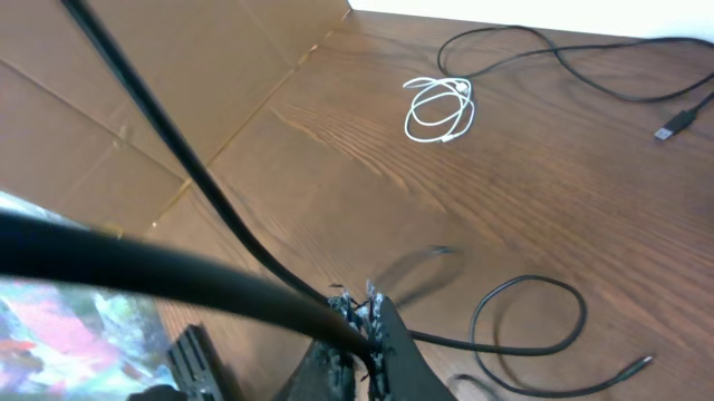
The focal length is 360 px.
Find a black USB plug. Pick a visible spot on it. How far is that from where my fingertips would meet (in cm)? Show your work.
Where the fingertips would meet: pixel (352, 331), depth: about 9.5 cm
Black USB plug: pixel (685, 117), depth: about 40.6 cm
Forward = object depth - fingertip depth = 40.6 - 9.5 = 31.1 cm
Right of the fingertips: about 37.6 cm
Down from the fingertips: about -12.7 cm
Total distance = sqrt(forward^2 + right^2 + down^2) = sqrt(31.1^2 + 37.6^2 + (-12.7)^2) = 50.4 cm
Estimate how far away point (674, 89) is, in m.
0.431
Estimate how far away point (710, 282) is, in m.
0.329
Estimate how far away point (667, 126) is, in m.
0.410
